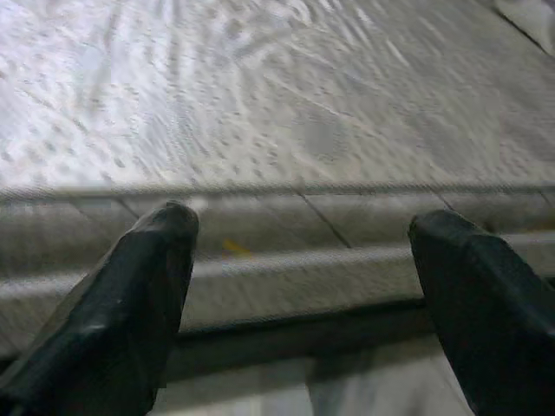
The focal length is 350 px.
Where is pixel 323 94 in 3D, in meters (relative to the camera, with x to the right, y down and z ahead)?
(0.056, -0.130, 0.421)

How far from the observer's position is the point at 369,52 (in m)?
0.532

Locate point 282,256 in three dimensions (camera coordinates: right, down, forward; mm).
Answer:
(5, 48, 328)

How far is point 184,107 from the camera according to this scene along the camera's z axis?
0.351 m

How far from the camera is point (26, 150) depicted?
0.903ft

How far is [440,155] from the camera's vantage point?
39.4 cm

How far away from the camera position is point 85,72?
0.355 metres

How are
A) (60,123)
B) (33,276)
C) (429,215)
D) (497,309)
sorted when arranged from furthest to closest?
(60,123) → (33,276) → (429,215) → (497,309)

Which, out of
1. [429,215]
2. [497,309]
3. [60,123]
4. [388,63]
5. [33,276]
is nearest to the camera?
[497,309]

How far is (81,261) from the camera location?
0.885 ft

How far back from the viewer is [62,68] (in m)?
0.353

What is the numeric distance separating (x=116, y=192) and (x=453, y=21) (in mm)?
793

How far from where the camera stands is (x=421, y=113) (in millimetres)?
446

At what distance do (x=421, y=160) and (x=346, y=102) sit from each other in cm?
11.3

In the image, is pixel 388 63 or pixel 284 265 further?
pixel 388 63

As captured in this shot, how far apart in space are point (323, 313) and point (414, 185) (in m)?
0.206

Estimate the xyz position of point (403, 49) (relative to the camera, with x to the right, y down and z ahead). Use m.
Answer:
(0.205, -0.249, 0.570)

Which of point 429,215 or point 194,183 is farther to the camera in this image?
point 194,183

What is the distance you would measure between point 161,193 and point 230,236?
0.065 metres

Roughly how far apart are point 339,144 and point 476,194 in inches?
6.06

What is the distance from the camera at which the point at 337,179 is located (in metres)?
0.329

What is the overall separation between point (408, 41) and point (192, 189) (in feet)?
1.665
